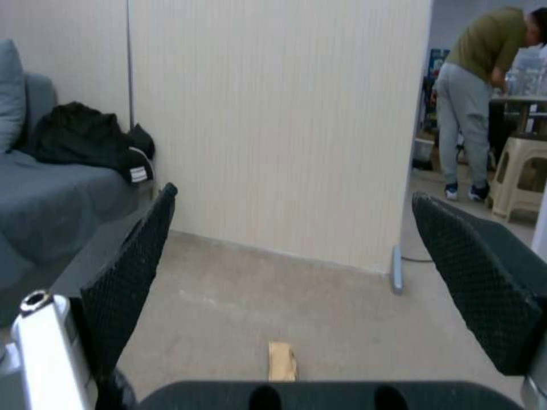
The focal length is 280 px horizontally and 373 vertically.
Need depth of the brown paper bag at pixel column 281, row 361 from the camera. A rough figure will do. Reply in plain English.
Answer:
The brown paper bag at pixel column 281, row 361 appears at a camera distance of 71 cm.
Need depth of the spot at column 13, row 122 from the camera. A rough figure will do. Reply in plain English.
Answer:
The spot at column 13, row 122 appears at a camera distance of 119 cm.
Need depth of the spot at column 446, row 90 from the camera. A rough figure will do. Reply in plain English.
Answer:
The spot at column 446, row 90 appears at a camera distance of 251 cm.
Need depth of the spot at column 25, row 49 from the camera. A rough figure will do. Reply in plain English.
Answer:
The spot at column 25, row 49 appears at a camera distance of 136 cm.
